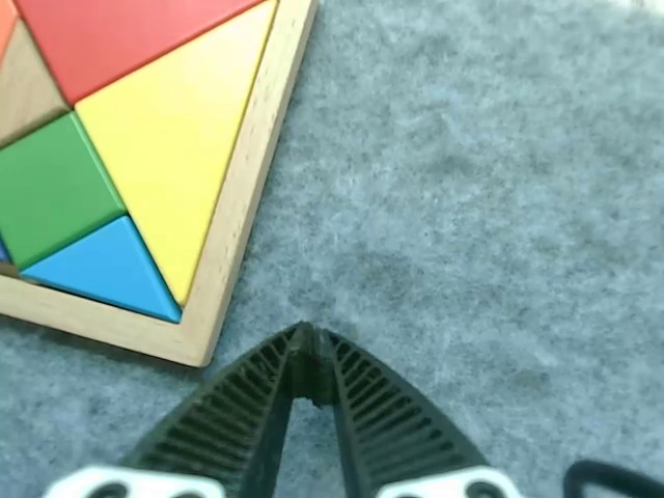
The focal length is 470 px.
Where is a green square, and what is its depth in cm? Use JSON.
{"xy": [52, 187], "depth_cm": 12.9}
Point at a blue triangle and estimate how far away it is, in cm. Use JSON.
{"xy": [99, 268], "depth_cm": 12.6}
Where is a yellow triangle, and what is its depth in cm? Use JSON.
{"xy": [171, 150], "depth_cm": 13.1}
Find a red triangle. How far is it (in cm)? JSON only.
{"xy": [114, 42], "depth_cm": 13.5}
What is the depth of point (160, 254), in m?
0.127
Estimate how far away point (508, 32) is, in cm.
14.4
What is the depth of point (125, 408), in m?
0.129
